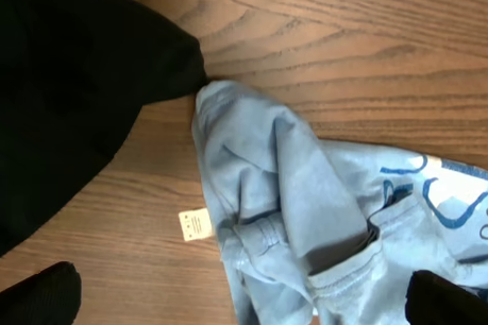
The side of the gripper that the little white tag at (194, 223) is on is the left.
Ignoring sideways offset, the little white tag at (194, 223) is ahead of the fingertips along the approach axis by 15.0 cm.
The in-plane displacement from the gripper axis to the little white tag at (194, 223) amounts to 4.0 cm left and 9.1 cm down.
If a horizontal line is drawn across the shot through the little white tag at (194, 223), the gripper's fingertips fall below it.
